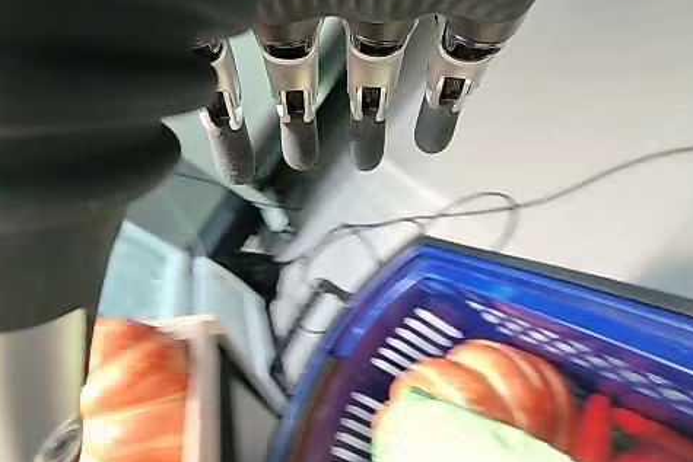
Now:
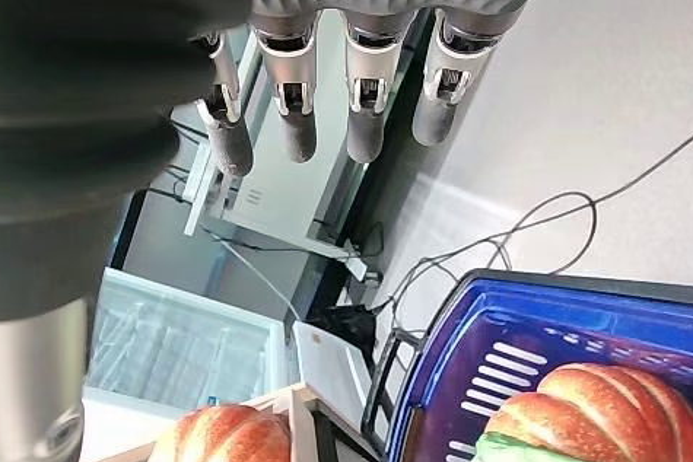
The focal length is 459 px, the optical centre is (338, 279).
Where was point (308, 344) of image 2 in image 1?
[212, 281]
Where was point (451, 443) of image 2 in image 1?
[354, 394]
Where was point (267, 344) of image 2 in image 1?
[166, 270]
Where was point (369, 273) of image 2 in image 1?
[287, 226]
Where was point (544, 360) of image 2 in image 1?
[459, 333]
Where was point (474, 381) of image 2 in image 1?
[389, 341]
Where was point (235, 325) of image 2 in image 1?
[130, 244]
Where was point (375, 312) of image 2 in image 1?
[281, 266]
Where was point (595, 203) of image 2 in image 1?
[519, 207]
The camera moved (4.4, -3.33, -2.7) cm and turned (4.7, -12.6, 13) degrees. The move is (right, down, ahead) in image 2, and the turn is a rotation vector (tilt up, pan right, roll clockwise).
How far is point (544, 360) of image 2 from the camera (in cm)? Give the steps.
Same point in image 1: (459, 333)
Lens distortion: small
Corrected for the turn = (459, 333) rotated by (-4.7, 12.6, -13) degrees = (592, 334)
Parallax in x = 592 − 544 = 48 px
Pixels from centre = 592 − 338 = 254 px
Depth = (focal length × move right − pixels from centre × move ahead) ÷ parallax = (459 × 4.4 − 254 × (-2.7)) ÷ 48 = (2019.6 − (-685.8)) ÷ 48 = 2705.4 ÷ 48 = 56.4 cm
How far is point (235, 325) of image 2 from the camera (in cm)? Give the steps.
Same point in image 1: (130, 244)
Lens distortion: small
Corrected for the turn = (130, 244) rotated by (-4.7, 12.6, -13) degrees = (243, 316)
Parallax in y = 316 − 325 = -9 px, too small to triangulate
Estimated depth ≈ 151.7 cm
